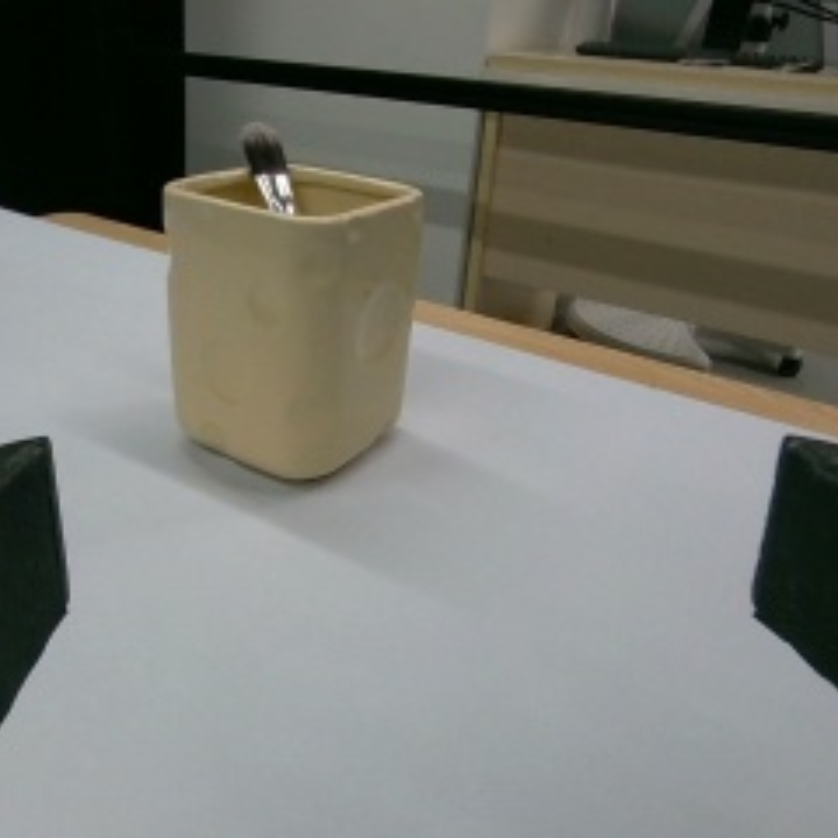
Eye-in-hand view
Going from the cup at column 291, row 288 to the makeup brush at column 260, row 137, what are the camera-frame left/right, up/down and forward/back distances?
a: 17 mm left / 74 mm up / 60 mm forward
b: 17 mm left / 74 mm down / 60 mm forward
a: 17 mm left / 74 mm up / 60 mm forward
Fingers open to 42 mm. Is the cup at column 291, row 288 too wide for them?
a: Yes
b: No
a: Yes
